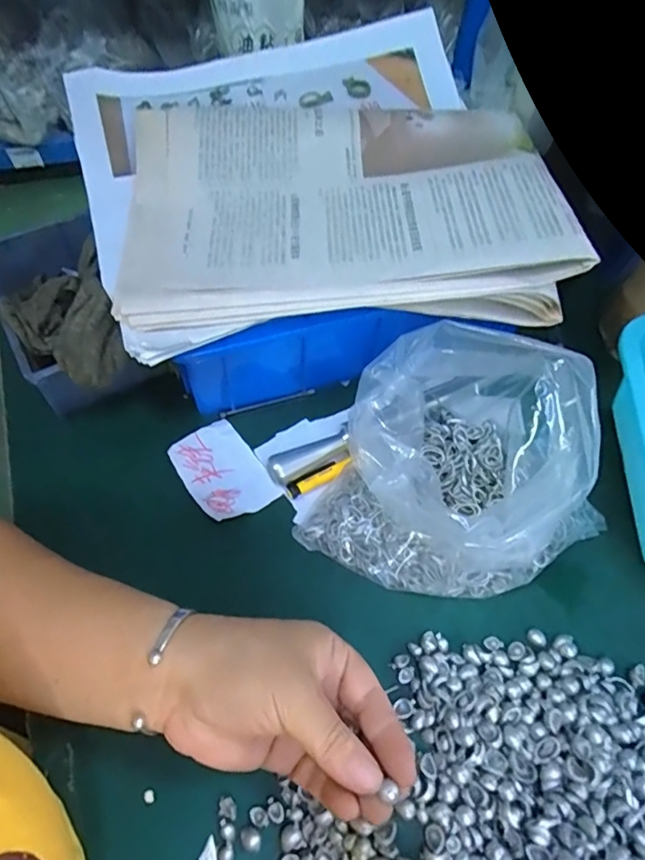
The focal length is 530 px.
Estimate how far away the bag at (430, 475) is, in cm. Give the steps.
Edge pixels: (292, 527), (606, 527)
Physical size ~ 19.1 cm
Size in pixels = 606 - 292 = 314 px
Distance = focal length * physical size / size in pixels = 530 * 19.1 / 314 = 32.2 cm
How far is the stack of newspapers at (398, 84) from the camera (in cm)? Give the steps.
Edge pixels: (144, 365), (551, 291)
Physical size ~ 28.6 cm
Size in pixels = sqrt((551 - 144)**2 + (365 - 291)**2) = 414 px
Distance = focal length * physical size / size in pixels = 530 * 28.6 / 414 = 36.6 cm
